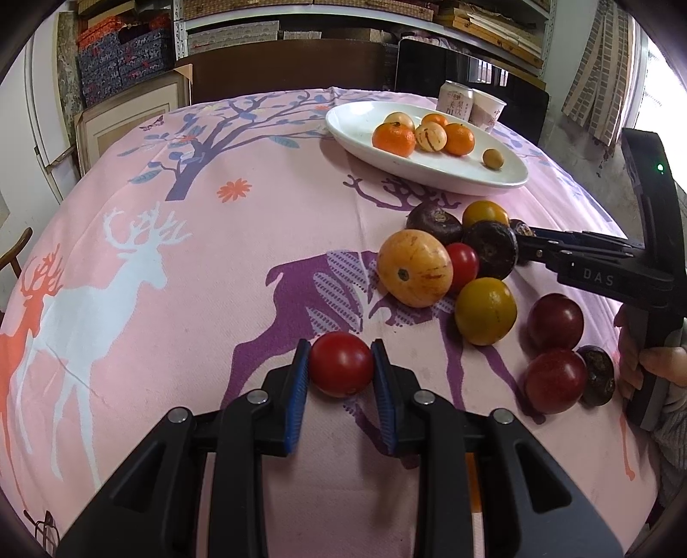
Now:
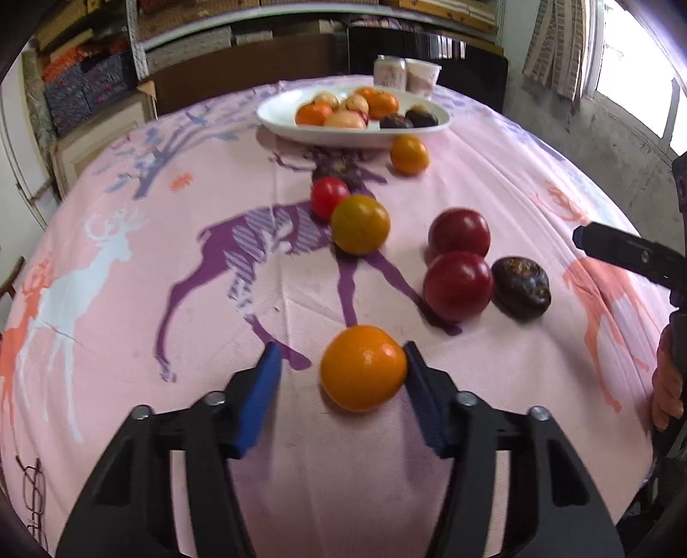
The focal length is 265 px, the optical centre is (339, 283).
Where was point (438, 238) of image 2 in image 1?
[538, 327]
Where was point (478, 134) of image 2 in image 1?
[542, 185]
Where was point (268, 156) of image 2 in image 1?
[343, 178]
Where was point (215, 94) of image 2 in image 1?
[257, 88]
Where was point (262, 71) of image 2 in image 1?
[307, 71]
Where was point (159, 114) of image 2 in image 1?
[194, 99]
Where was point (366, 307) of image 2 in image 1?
[473, 398]
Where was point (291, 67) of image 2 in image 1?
[336, 72]
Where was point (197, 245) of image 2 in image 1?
[266, 290]
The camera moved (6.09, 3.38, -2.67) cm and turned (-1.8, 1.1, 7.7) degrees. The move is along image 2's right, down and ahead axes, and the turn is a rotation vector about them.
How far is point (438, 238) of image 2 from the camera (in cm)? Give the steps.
Same point in image 1: (538, 327)
Lens distortion: too large to triangulate
Depth by eye ≈ 15.4 cm
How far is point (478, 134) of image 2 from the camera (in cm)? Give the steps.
Same point in image 1: (542, 185)
Lens distortion: too large to triangulate
Depth by eye ≈ 31.3 cm
